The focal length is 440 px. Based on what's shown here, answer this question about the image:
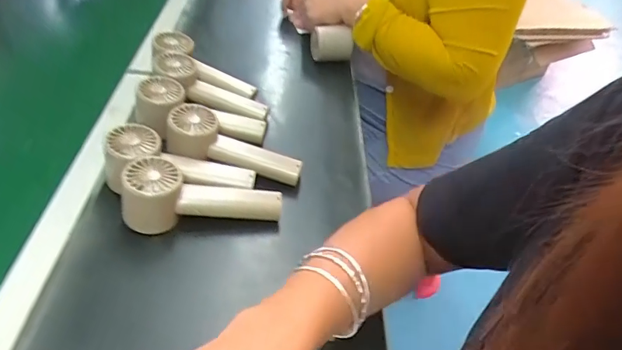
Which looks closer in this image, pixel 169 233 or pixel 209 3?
pixel 169 233

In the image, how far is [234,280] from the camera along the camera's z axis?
422 millimetres

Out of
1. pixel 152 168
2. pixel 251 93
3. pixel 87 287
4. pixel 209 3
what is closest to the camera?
pixel 87 287

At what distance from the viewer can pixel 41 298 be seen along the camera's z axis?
1.235 ft

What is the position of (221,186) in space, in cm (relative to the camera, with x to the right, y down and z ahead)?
(-9.6, 1.3, 47.0)

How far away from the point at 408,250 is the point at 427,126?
1.497ft

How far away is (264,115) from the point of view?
1.918 ft

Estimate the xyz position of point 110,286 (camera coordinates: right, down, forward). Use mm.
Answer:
(-180, 100, 395)

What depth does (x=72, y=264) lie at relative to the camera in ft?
1.313

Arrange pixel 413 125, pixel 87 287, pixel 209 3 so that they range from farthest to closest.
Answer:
1. pixel 209 3
2. pixel 413 125
3. pixel 87 287

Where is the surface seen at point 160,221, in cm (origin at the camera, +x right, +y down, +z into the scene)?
(-15.0, 4.6, 43.7)

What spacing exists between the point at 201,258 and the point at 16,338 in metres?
0.159

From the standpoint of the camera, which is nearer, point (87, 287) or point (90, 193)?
point (87, 287)

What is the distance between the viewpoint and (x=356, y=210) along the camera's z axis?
517 millimetres

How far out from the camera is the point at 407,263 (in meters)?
0.353

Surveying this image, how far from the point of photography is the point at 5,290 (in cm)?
37.6

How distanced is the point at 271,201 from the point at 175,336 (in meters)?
0.161

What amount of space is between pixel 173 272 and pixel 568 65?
2.312 m

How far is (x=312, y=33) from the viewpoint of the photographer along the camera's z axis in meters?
0.729

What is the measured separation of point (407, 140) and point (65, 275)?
594mm

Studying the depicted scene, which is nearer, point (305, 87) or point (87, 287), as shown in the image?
point (87, 287)

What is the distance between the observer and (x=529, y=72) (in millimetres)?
1829

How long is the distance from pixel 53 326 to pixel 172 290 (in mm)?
96
